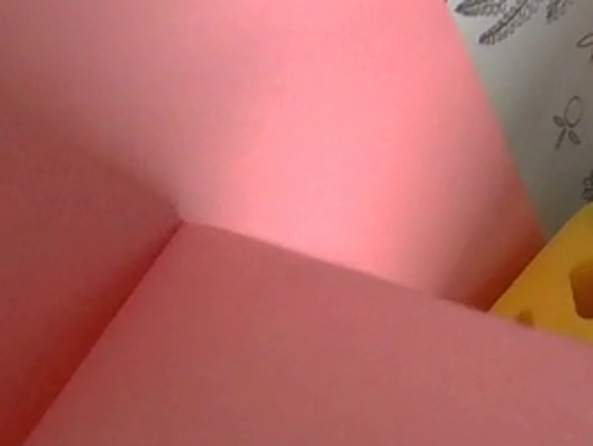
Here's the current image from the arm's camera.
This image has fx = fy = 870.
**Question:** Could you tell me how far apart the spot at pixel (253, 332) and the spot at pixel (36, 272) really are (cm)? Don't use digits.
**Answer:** Two centimetres

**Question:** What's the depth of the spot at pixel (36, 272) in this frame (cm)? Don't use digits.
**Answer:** Seven centimetres

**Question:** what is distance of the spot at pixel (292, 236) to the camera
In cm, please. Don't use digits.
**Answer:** Nine centimetres

